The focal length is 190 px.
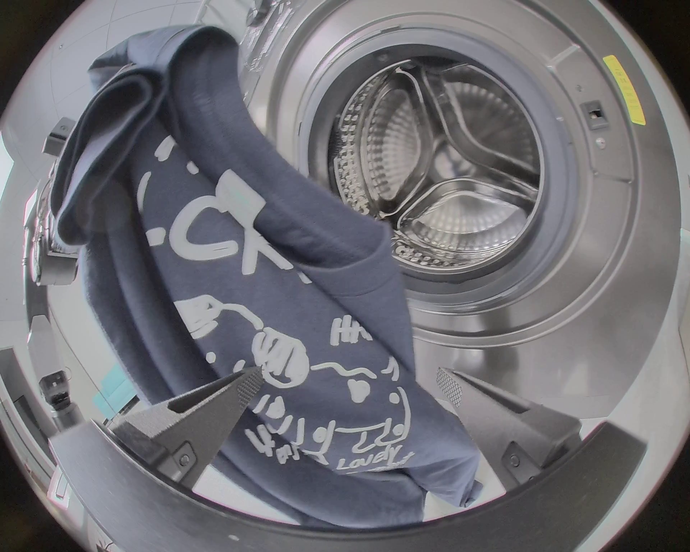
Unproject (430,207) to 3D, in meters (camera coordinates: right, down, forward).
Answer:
(0.217, -0.176, 0.441)

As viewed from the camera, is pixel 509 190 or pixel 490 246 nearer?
pixel 509 190

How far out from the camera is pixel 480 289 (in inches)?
7.19

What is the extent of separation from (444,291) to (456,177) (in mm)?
289

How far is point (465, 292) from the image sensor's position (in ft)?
0.650

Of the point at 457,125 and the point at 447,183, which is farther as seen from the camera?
the point at 447,183

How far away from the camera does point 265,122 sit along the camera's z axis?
22.6cm

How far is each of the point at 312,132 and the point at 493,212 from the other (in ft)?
1.336

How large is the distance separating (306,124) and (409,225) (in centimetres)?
40.1

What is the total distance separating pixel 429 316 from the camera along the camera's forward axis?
0.254m

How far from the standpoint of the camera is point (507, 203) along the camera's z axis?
1.043 feet

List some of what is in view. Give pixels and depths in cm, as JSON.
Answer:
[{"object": "drum", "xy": [446, 166], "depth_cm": 35.1}]

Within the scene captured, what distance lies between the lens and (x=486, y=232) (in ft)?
1.223

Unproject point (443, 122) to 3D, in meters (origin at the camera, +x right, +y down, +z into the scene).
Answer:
(0.202, -0.319, 0.295)

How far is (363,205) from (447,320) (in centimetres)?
40.9

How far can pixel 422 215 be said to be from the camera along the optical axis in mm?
472

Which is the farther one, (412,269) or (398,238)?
(398,238)

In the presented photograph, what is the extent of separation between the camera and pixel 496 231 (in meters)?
0.356
